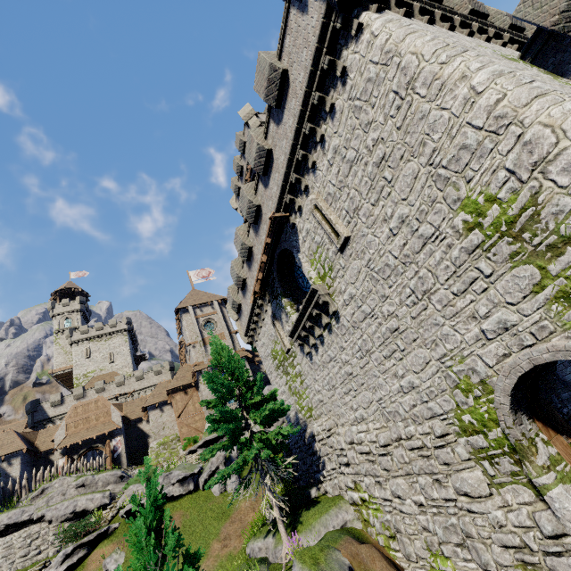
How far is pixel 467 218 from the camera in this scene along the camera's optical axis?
250 inches

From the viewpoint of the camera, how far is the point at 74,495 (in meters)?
22.8

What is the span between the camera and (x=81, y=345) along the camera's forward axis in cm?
5691

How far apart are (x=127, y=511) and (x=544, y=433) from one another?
73.7 ft

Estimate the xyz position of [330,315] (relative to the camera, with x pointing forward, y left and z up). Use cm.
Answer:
(1198, -189, -125)

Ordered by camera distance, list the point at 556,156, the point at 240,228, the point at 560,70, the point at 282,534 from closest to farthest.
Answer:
the point at 556,156 → the point at 560,70 → the point at 282,534 → the point at 240,228

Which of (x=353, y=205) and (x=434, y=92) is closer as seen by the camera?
(x=434, y=92)

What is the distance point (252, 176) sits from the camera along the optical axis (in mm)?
29703

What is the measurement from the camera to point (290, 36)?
33.2 feet

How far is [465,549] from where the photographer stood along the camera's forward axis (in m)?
7.41

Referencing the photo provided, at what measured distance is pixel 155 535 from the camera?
17.9 ft

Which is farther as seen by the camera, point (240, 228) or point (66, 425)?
point (66, 425)

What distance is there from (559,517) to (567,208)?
5.98m

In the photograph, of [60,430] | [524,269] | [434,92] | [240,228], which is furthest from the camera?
[60,430]

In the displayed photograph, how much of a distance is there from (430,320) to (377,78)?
671cm

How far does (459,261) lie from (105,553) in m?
23.7

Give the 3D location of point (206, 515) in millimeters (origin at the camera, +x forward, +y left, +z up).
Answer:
(18234, 5043, -14673)

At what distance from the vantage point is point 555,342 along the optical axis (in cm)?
532

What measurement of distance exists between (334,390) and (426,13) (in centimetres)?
1416

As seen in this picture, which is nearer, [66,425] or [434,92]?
[434,92]

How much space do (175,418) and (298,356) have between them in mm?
26989

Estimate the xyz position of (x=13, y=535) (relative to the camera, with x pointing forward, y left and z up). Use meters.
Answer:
(20.39, 19.40, -17.87)

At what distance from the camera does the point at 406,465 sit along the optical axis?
30.0 ft
